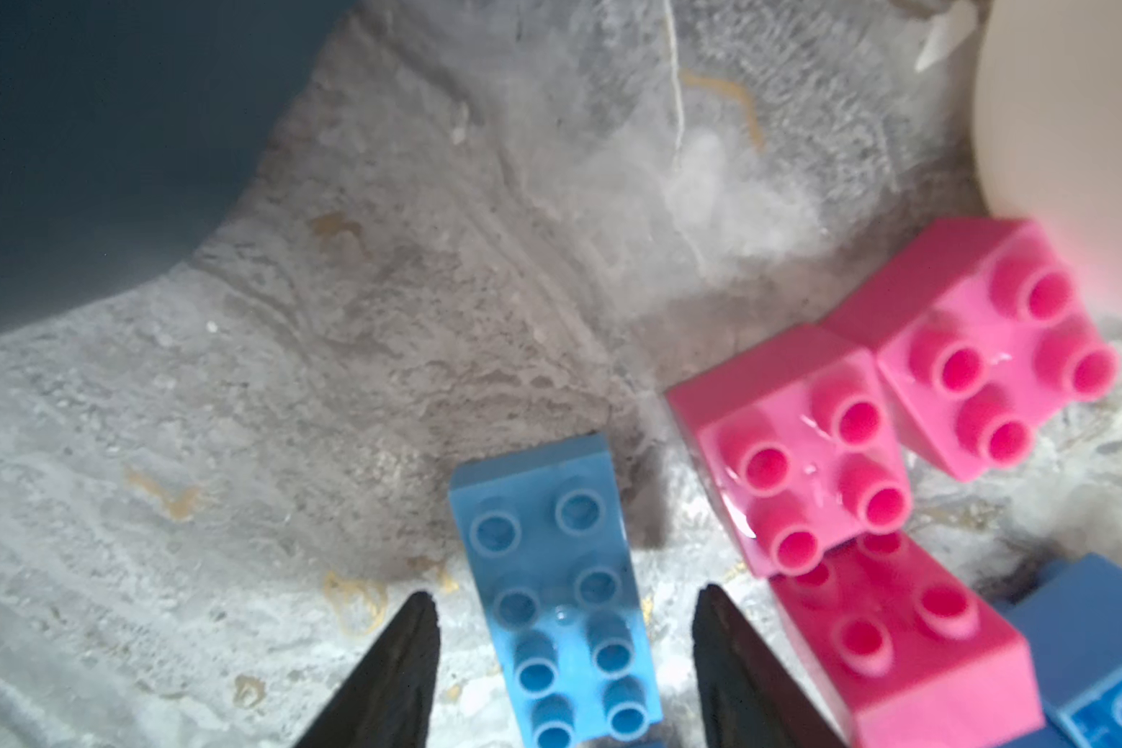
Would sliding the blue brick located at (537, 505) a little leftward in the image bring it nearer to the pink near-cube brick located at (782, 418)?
No
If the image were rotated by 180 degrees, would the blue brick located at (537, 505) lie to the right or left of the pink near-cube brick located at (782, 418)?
Right
